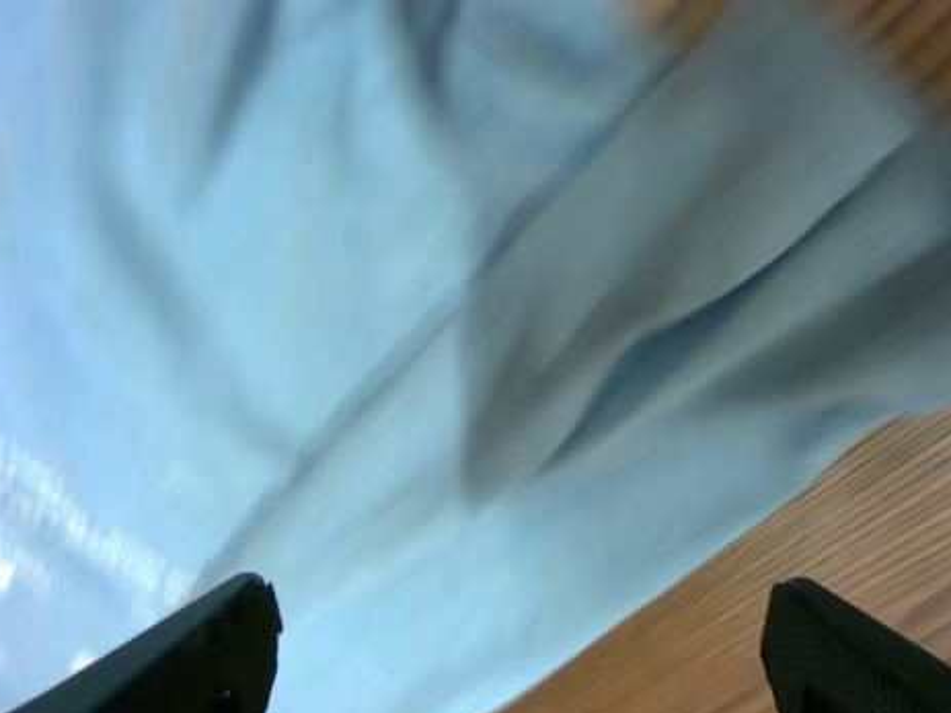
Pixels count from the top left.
To be in line with the cloth at (399, 301), the fingertips should slide 31 mm to the left.
Measured along the approach axis, the fingertips are short of the cloth at (399, 301) by 87 mm.
In the tool frame, the up-or-down offset from the tool line to the cloth at (399, 301) is 17 mm up.
